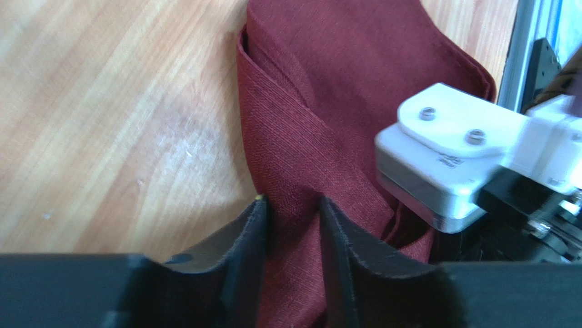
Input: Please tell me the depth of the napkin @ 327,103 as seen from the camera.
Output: 17.5 centimeters.
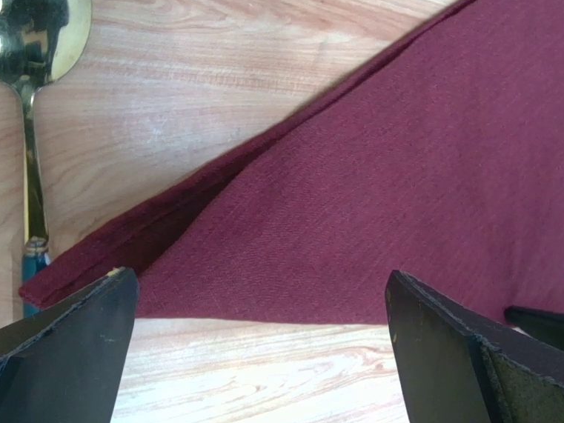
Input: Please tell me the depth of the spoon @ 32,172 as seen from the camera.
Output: 16.1 centimeters.
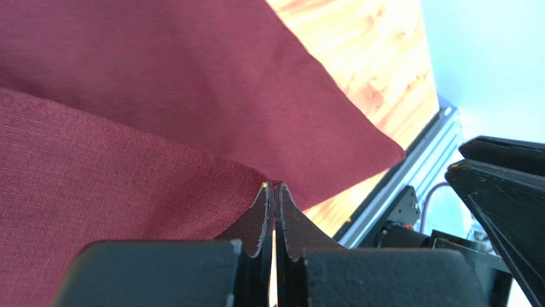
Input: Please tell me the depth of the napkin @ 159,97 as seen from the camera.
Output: 20.4 centimeters.
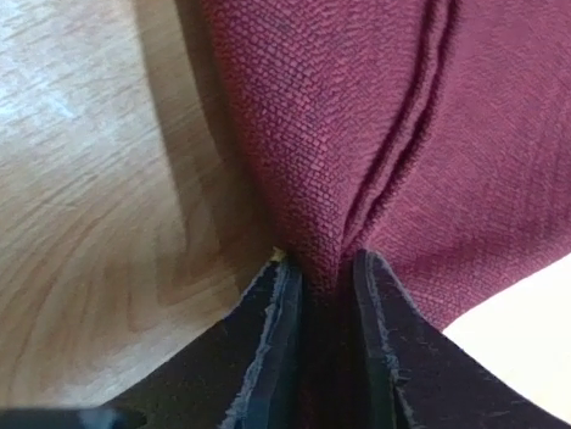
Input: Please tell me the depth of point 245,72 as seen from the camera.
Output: 13.2 centimeters.
